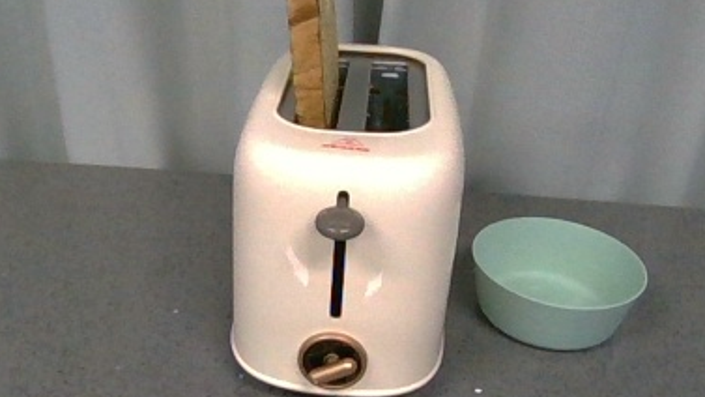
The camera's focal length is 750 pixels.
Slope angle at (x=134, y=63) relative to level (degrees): 83°
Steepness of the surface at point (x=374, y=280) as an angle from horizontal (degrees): 90°
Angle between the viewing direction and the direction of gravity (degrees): 65°
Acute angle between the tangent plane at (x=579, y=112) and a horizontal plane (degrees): 83°
